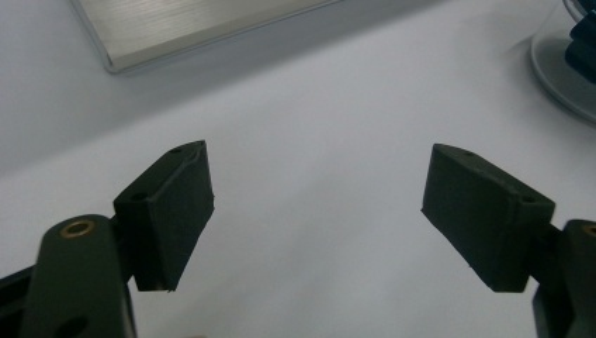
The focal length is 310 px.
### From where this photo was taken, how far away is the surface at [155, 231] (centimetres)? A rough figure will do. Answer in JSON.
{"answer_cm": 7}

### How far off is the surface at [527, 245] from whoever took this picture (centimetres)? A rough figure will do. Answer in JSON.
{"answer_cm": 7}

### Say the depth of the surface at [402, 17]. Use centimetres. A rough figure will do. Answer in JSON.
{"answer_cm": 29}

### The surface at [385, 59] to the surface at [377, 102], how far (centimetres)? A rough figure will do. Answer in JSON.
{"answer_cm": 5}

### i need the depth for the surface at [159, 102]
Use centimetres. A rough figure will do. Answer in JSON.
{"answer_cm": 20}

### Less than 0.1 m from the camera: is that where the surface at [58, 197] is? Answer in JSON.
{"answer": false}

